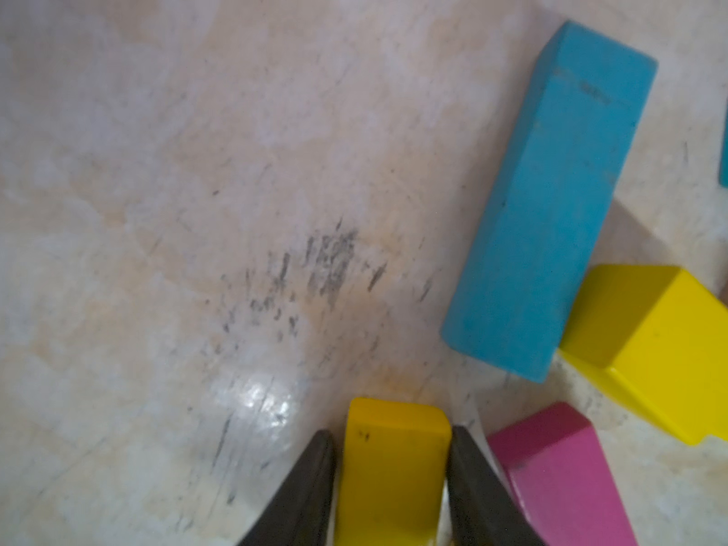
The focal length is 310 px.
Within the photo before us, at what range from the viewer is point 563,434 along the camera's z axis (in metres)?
0.08

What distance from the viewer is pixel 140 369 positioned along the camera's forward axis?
0.10 metres

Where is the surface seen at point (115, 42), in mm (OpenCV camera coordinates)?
(-72, -63, 95)

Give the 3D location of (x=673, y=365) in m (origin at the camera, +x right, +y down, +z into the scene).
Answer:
(0.073, 0.020, 0.067)

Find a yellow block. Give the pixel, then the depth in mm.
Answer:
(395, 473), 85 mm

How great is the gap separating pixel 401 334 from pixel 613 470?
0.279 feet

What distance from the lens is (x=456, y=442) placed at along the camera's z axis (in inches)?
3.31

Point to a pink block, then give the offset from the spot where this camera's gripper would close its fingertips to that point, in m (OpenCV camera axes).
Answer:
[562,473], offset (0.048, 0.004, -0.013)

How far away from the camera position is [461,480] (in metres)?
0.07

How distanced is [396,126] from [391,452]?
0.09m

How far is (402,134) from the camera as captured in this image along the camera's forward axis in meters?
0.09

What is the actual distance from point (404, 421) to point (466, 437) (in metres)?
0.02

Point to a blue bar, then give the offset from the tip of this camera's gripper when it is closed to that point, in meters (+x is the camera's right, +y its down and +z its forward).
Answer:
[548, 213], offset (0.042, -0.065, -0.016)

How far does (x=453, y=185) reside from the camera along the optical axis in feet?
0.31

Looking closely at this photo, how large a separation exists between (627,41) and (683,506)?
0.486 feet

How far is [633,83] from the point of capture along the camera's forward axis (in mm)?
77

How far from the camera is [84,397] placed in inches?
3.96
